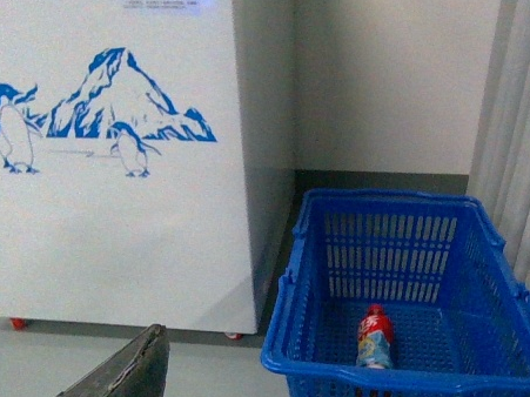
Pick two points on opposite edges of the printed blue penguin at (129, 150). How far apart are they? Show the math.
True size: about 6.9 cm
Endpoints: (107, 131), (147, 167)
Size in pixels = sqrt((147 - 107)^2 + (167 - 131)^2) = 54 px
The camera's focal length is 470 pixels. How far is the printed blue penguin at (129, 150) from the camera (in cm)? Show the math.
Depth = focal length * true size / size in pixels = 470 * 6.9 / 54 = 60.1 cm
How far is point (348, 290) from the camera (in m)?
0.94
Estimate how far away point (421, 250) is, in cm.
88.9
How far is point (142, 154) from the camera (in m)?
0.64
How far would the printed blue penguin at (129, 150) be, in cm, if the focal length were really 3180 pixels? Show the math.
Depth = focal length * true size / size in pixels = 3180 * 6.9 / 54 = 406.3 cm
